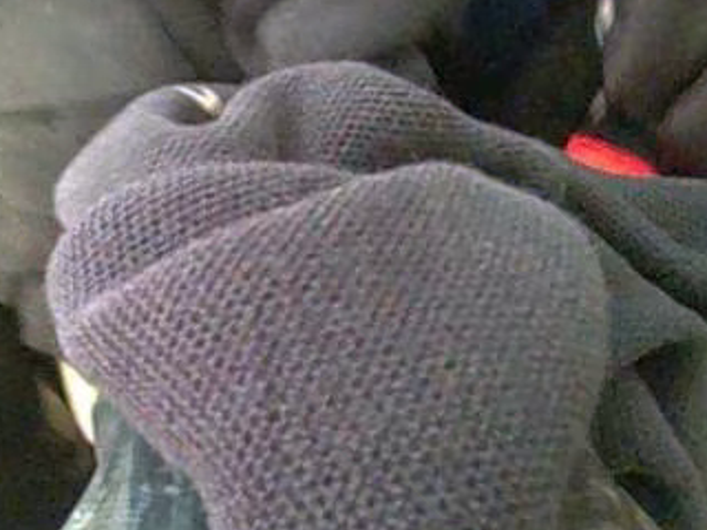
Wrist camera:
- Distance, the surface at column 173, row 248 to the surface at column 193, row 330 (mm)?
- 7 millimetres
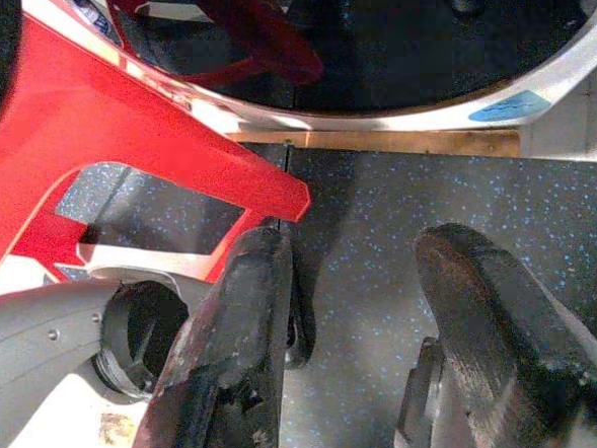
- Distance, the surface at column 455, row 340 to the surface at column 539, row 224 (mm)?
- 571 millimetres
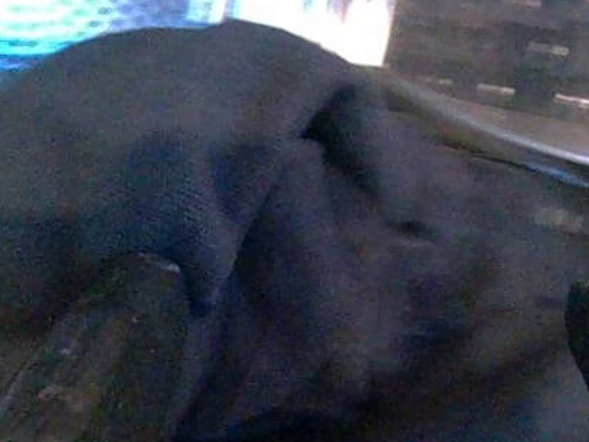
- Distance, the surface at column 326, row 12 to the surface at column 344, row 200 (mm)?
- 423 millimetres
